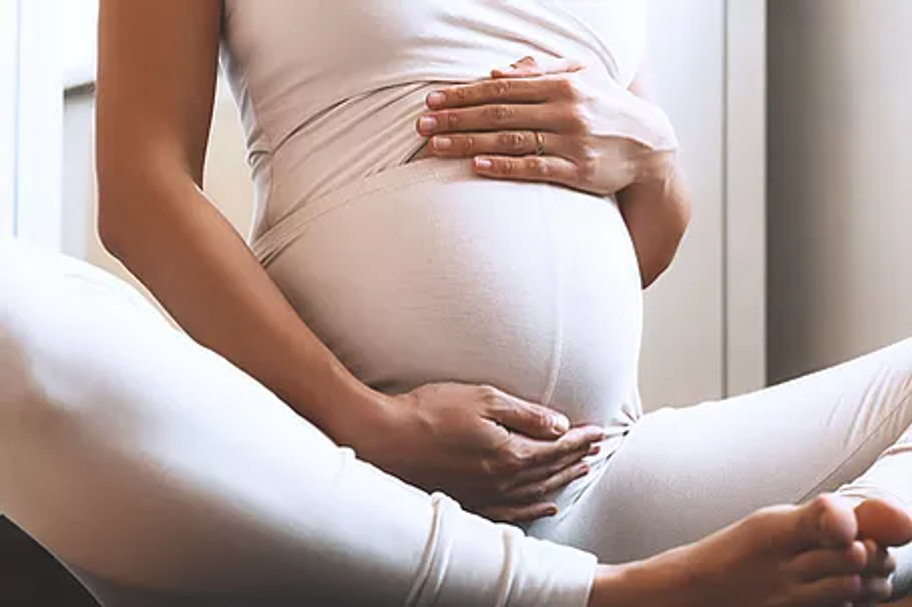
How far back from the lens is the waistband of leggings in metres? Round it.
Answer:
Approx. 1.5 m.
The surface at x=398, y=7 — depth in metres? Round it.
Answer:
Approx. 1.5 m.
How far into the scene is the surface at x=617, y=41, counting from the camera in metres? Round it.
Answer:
Approx. 1.7 m.
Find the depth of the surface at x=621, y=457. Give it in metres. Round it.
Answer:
Approx. 1.6 m.
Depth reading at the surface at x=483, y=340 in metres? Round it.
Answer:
Approx. 1.5 m.
